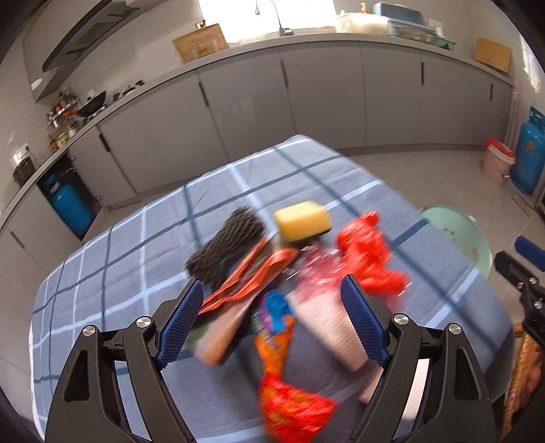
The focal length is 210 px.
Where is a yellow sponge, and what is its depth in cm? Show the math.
Position in the image: (301, 220)
Edges: (278, 229), (327, 213)
Span in pixels = sqrt((327 - 278)^2 + (229 - 213)^2) = 52 px
Real span ≈ 5.6 cm
Depth = focal length * real span / span in pixels = 210 * 5.6 / 52 = 22.6 cm
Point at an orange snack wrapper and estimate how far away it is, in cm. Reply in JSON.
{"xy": [283, 385], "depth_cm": 13.5}
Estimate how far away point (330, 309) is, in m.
0.17
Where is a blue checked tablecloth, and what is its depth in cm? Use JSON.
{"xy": [129, 245], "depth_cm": 32.5}
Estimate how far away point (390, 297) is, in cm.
16.1
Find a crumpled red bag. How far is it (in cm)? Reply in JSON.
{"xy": [370, 256], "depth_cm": 16.2}
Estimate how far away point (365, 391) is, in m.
0.13
